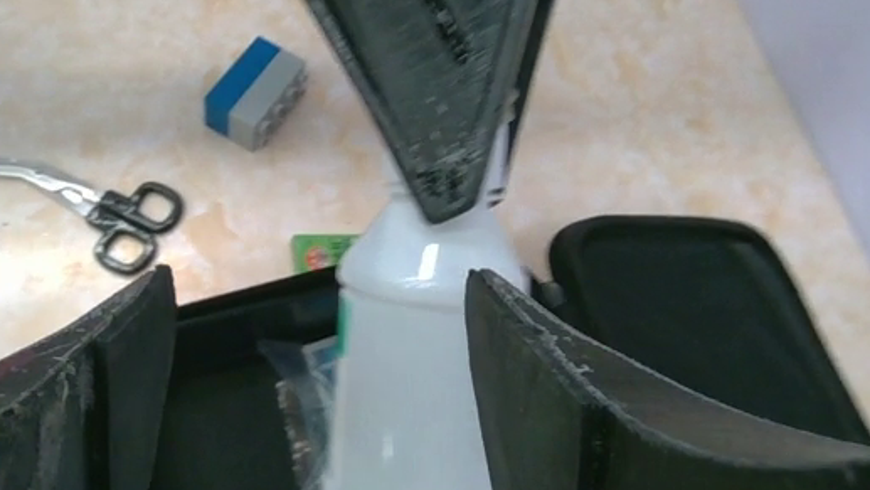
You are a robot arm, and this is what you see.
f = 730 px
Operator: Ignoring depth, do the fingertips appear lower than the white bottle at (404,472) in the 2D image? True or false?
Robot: false
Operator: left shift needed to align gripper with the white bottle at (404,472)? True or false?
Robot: false
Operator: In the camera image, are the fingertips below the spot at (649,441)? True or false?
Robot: false
